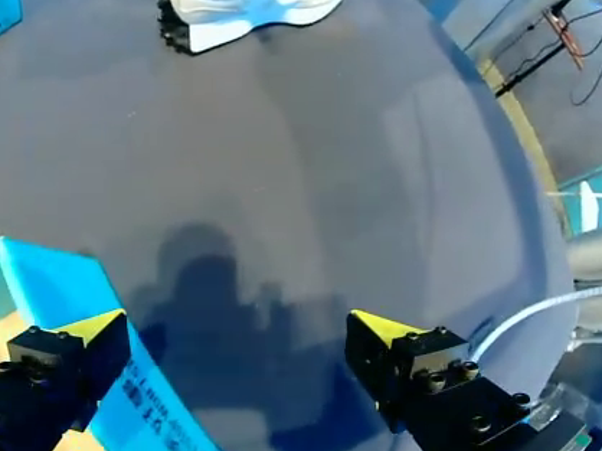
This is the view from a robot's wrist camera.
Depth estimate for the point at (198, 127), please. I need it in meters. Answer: approximately 0.282 m
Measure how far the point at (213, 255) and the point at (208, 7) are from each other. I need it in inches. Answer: approximately 9.9 in
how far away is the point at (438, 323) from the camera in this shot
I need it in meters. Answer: approximately 0.323 m
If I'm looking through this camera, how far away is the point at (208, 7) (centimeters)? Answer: approximately 24.2 cm
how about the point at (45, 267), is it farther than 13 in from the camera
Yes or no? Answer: no
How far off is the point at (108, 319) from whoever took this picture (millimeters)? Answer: approximately 82 mm
